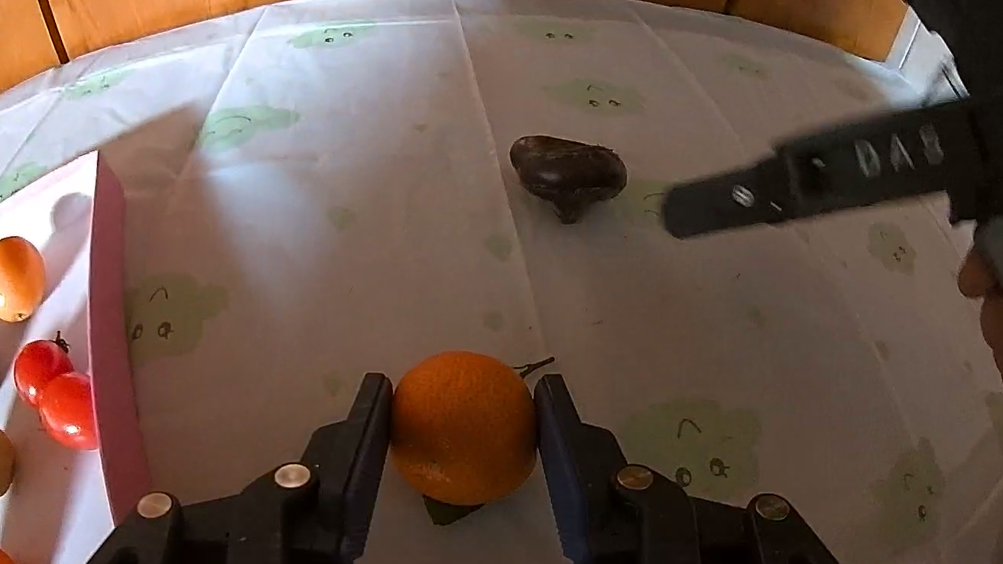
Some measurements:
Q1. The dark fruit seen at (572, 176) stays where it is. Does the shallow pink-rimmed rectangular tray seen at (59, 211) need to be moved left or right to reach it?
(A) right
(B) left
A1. A

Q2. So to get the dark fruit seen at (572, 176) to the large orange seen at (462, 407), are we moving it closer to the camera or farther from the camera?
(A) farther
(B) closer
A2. B

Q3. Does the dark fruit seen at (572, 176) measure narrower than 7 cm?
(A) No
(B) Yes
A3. B

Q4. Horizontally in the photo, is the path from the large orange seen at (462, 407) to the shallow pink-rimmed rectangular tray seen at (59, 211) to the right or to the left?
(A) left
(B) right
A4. A

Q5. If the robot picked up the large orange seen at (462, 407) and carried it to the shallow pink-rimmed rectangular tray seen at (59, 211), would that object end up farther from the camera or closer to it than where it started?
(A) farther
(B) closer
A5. A

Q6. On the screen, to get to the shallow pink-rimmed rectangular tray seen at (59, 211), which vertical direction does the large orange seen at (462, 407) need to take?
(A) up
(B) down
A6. A

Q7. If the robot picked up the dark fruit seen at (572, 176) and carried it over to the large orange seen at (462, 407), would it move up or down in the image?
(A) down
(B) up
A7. A

